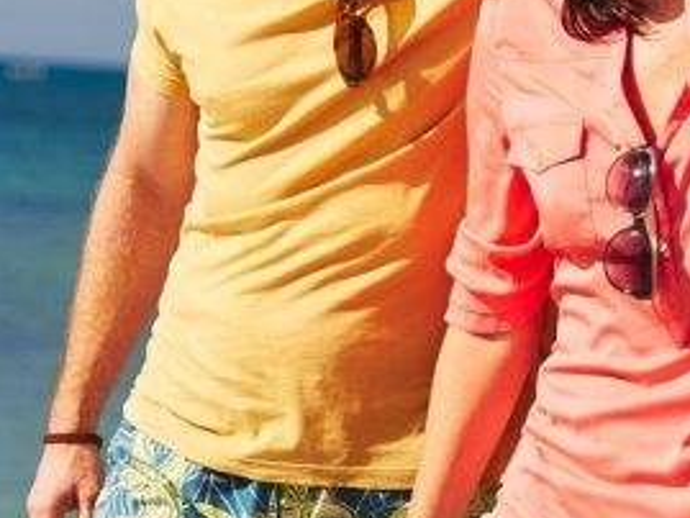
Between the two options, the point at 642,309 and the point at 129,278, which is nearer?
the point at 642,309

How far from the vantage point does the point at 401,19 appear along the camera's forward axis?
334 cm

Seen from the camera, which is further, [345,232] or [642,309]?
[345,232]

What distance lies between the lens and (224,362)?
3.40m

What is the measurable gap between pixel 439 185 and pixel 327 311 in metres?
0.23

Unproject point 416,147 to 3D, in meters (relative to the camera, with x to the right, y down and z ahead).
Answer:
(0.10, -0.15, 3.31)

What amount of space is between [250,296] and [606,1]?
74cm

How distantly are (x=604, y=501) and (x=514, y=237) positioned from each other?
1.20ft

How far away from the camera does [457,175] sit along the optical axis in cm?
333

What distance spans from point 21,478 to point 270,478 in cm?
1060

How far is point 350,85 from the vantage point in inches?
132

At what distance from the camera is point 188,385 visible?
3439 millimetres

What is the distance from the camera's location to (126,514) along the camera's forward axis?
11.3 feet

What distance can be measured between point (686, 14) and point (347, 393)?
39.0 inches

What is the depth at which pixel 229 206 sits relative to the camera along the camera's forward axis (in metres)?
3.44

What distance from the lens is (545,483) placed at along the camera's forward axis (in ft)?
9.52

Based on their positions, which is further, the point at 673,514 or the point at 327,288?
the point at 327,288

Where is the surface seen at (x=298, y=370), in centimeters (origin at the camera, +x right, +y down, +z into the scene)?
(-6, 15, 335)

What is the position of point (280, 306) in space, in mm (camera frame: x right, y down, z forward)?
(-85, 63, 3366)

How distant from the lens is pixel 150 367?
353cm

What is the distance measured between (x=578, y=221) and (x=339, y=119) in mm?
604
